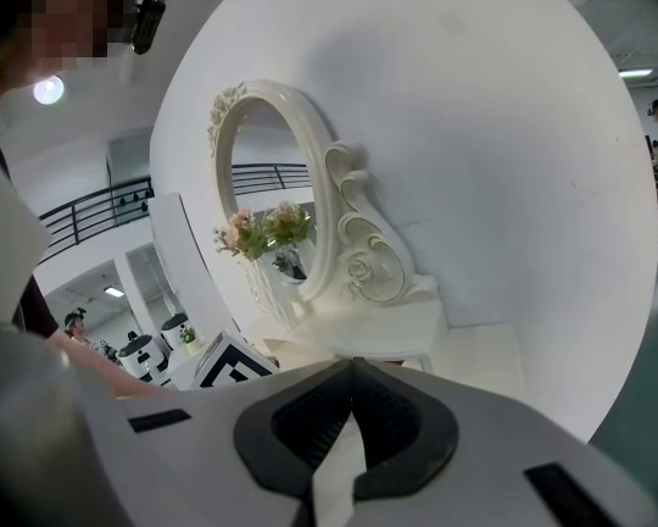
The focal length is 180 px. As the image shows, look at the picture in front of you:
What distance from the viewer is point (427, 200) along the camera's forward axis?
0.900 feet

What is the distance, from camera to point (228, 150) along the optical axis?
1.887 ft

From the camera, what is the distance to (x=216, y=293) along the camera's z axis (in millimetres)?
1271

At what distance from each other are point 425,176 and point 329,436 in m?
0.340

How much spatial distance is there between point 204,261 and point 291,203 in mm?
1098

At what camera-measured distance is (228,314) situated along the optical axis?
1296mm

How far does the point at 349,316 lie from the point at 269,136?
1.710ft

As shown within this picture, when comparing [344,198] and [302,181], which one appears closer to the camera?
[344,198]

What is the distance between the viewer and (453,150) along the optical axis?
8.62 inches

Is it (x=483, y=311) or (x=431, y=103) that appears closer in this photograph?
(x=431, y=103)

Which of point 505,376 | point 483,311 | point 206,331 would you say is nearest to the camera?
point 505,376

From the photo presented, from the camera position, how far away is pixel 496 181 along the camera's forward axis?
0.194 metres

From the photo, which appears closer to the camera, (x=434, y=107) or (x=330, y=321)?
(x=434, y=107)

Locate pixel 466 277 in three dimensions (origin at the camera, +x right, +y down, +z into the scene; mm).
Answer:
(240, 24, 271)

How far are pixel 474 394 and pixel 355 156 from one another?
0.358 meters

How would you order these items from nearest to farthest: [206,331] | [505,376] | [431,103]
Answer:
[505,376]
[431,103]
[206,331]

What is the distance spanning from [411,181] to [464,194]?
0.091m

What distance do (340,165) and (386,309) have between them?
287 mm

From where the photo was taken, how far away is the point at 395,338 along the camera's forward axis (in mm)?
254

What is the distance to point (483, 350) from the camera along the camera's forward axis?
9.00 inches

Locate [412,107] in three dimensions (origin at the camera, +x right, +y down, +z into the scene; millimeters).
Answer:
(127, -256, 229)

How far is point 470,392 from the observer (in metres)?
0.056

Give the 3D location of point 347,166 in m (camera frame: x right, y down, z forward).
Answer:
(0.031, -0.176, 0.311)
